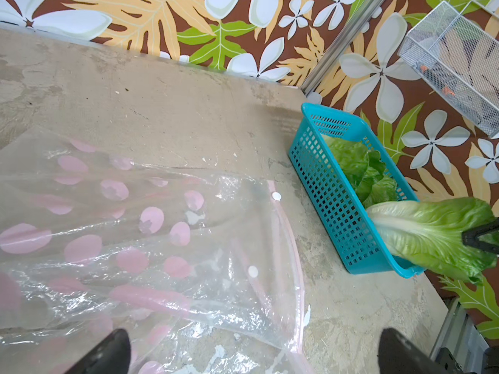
Q1. so is the cabbage at [422, 229] left of the tool tip or what
A. Yes B. No
A1. B

Q2. How far in the gripper's pointing direction does the cabbage at [422, 229] lie beyond the fingertips?
A. 71mm B. 137mm C. 265mm D. 514mm
A2. C

Q3. How long is a straight line from the fingertips to the blue basket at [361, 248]?
A. 390mm B. 810mm C. 187mm D. 1684mm
A3. A

